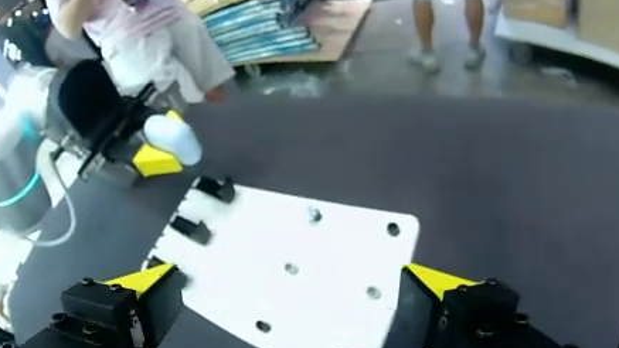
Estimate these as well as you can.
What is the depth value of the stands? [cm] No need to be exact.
36

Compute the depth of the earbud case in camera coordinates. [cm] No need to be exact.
24

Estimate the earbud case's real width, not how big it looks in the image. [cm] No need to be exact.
3

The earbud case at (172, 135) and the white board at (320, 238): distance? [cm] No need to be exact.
17

